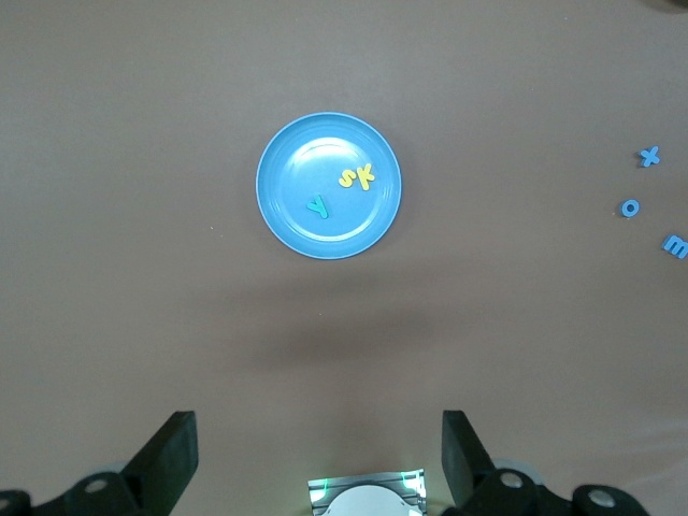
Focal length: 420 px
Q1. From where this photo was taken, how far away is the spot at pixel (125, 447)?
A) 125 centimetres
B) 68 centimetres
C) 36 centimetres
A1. B

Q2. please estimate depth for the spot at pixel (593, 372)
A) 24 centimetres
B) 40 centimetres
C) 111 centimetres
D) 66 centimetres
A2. D

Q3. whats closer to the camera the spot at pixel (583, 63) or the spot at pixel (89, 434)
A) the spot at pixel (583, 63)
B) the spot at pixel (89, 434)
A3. A

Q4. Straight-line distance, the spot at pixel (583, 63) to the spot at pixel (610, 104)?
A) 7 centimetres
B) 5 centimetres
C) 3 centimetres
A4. A

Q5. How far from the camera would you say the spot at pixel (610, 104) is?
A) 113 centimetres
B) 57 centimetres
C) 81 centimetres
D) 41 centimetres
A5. B

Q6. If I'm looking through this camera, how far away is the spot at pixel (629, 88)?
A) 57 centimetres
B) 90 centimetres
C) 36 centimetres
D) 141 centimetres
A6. A

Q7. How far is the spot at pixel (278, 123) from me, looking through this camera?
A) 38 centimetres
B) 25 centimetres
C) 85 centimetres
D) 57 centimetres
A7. D

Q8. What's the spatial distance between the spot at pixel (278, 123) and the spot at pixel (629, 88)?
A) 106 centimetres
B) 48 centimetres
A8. B

